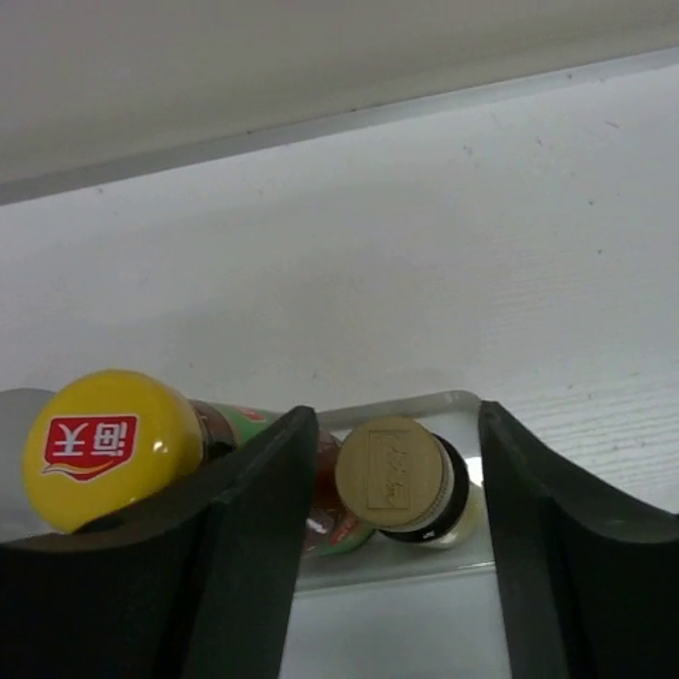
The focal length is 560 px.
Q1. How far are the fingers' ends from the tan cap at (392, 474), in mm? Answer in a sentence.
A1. The distance separating the tan cap at (392, 474) from the fingertips is 28 millimeters.

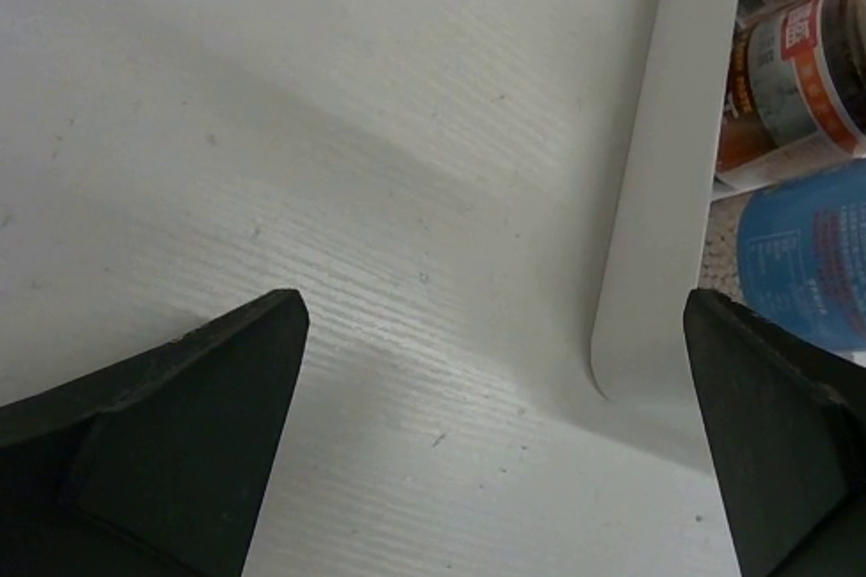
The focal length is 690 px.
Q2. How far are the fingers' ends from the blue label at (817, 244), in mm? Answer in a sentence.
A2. The distance separating the blue label at (817, 244) from the fingertips is 104 millimeters.

